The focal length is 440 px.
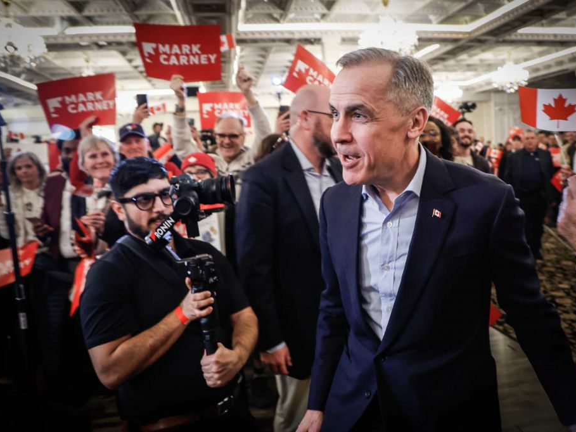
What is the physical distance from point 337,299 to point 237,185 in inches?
106

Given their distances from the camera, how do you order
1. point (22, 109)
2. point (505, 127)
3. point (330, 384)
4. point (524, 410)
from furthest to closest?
1. point (505, 127)
2. point (22, 109)
3. point (524, 410)
4. point (330, 384)

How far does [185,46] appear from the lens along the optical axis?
3.66 meters

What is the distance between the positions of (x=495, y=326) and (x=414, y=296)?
143 inches

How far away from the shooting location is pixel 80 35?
8.70 m

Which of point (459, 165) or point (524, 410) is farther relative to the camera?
point (524, 410)

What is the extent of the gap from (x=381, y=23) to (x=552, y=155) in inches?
122

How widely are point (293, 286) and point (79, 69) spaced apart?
13103 mm

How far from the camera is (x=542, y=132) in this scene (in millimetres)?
8293

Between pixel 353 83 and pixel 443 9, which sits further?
pixel 443 9

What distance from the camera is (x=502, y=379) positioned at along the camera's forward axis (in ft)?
10.8

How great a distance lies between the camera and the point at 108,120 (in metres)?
3.63

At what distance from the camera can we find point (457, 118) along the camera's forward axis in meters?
4.87

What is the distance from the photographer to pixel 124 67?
42.6 feet

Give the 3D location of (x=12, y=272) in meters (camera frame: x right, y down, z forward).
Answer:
(-1.72, 0.35, 2.79)

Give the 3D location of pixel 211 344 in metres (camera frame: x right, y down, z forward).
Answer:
(-0.26, 0.44, 1.51)

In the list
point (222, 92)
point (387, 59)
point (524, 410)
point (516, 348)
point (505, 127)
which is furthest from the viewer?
point (505, 127)

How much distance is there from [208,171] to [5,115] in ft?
4.44

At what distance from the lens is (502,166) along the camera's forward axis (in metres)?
6.95

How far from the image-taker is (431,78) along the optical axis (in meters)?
1.34

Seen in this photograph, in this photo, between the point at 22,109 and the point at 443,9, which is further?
the point at 22,109

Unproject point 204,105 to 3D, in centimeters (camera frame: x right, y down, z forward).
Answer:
(-129, -173, 687)

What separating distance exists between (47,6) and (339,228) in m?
8.50
